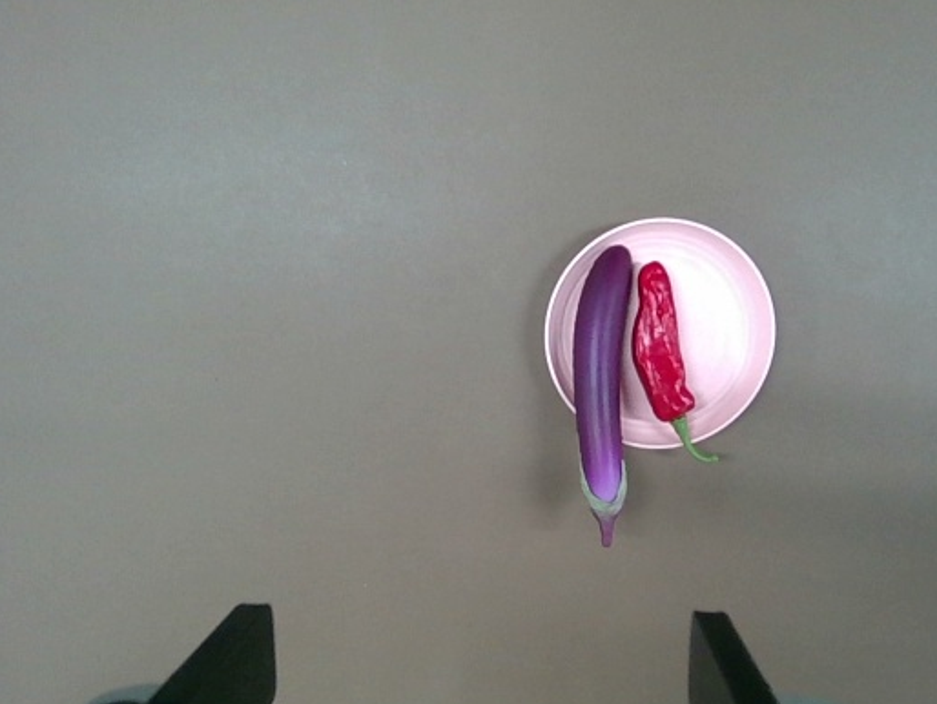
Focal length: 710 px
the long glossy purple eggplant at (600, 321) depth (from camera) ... 22.5 inches
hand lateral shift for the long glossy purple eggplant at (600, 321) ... right by 2.7 inches
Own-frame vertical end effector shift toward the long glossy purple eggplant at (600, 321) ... up
